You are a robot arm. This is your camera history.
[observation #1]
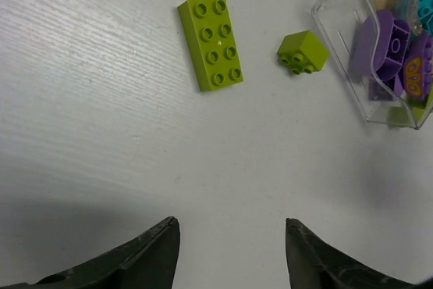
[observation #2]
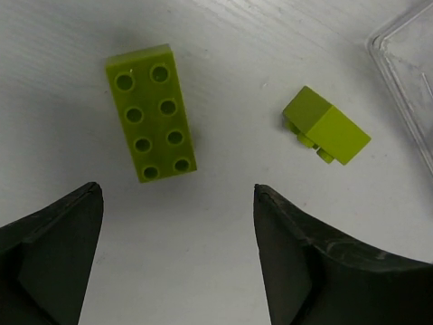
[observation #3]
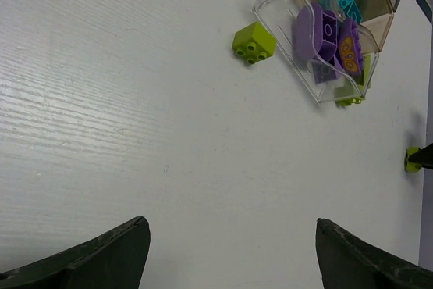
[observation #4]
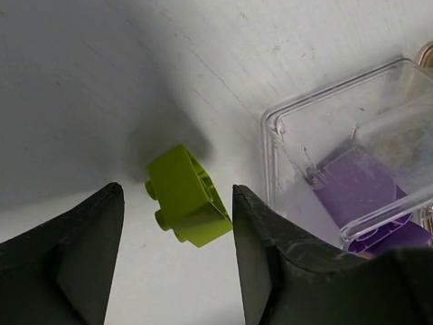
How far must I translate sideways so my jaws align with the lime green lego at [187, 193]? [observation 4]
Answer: Right by 5 mm
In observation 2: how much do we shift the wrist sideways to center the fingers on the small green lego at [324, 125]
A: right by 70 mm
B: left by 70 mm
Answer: A
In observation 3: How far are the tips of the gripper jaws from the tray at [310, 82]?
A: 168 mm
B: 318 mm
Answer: B
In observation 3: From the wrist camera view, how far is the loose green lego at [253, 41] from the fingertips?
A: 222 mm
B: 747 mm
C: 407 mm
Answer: A
